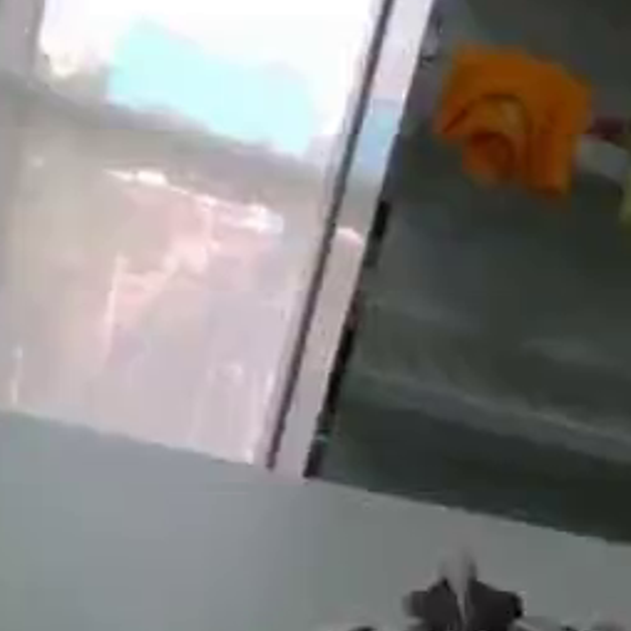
For the cloth at column 515, row 105, the width is 17.7cm.
From the lens, the cloth at column 515, row 105 is about 98.5cm away.
